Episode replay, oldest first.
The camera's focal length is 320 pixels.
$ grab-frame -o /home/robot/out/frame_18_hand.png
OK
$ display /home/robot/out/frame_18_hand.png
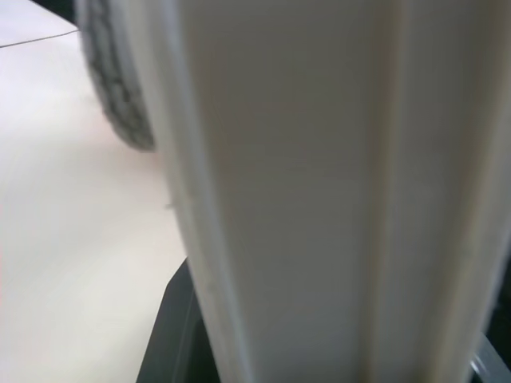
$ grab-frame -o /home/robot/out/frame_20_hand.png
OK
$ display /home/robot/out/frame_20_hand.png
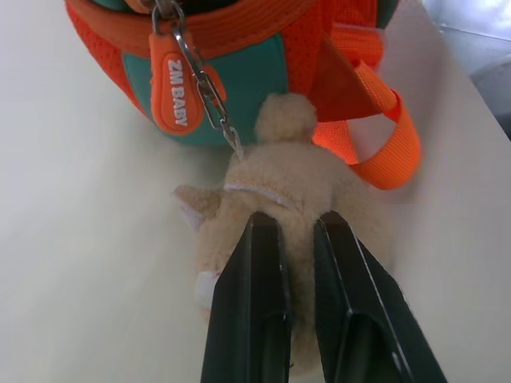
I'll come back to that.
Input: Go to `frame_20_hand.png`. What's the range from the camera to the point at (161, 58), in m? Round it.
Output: 0.09
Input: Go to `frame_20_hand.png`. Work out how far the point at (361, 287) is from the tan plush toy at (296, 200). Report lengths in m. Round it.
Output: 0.03
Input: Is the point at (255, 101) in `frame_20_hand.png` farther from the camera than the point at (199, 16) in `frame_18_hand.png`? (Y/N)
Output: Y
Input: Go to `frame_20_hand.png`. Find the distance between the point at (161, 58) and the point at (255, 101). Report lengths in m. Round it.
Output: 0.04
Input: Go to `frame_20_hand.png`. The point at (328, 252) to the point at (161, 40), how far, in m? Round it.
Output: 0.07
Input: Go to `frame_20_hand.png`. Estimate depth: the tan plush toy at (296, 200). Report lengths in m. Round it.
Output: 0.09
